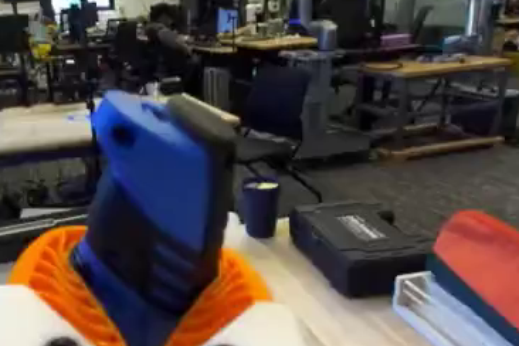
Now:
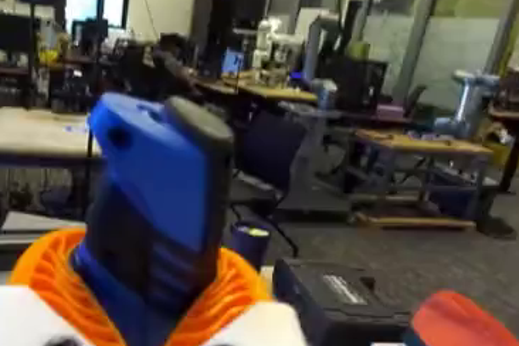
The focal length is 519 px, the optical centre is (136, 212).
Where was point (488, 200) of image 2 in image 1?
[513, 112]
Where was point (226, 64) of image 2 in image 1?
[220, 24]
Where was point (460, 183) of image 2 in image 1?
[481, 100]
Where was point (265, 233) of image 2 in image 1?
[275, 185]
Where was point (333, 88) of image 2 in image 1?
[333, 27]
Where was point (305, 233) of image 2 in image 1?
[326, 177]
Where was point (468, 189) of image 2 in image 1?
[490, 104]
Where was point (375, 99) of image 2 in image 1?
[378, 31]
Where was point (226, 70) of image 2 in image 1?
[221, 30]
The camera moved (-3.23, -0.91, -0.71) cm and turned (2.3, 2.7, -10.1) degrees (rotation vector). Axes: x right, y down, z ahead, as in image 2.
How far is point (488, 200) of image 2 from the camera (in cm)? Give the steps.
Same point in image 1: (513, 112)
Lens distortion: small
Corrected for the turn = (513, 112) rotated by (-2.3, -2.7, 10.1) degrees = (485, 199)
Parallax in x = 485 - 488 = -3 px, too small to triangulate
Estimated depth ~ 454.0 cm
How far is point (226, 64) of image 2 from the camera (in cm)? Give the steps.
Same point in image 1: (220, 24)
Lens distortion: small
Corrected for the turn = (220, 24) rotated by (-2.3, -2.7, 10.1) degrees = (223, 64)
Parallax in x = 223 - 226 = -3 px, too small to triangulate
Estimated depth ~ 555.5 cm
